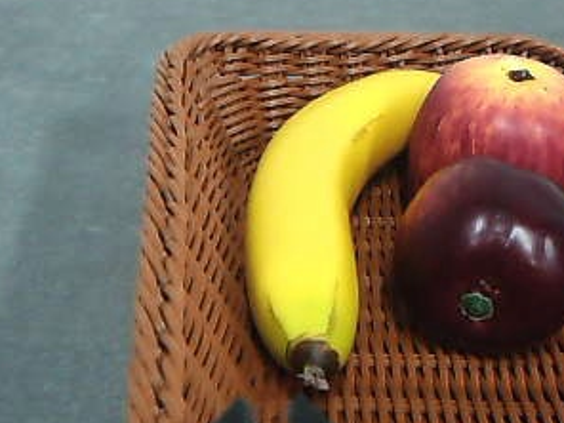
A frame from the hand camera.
(1) Work out how far the dark maroon fruit near (492, 250) is from the camera's viewpoint.
Solution: 10.7 inches
(2) Am I right that the spot at pixel (425, 27) is closer to the camera than the red-orange apple near (503, 115), or not? (yes/no)
Solution: no
(3) Estimate how far the red-orange apple near (503, 115) lies from the wicker basket near (201, 330) in the physical scene.
Solution: 5.8 inches
(4) How far does the banana near (305, 218) lie from the point of view of this shot?
Solution: 11.6 inches
